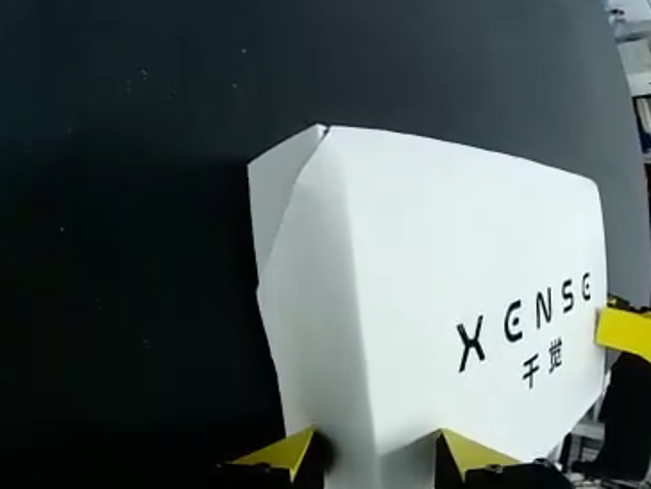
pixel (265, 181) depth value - 105 millimeters
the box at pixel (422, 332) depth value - 96 millimeters
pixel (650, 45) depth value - 2288 millimeters
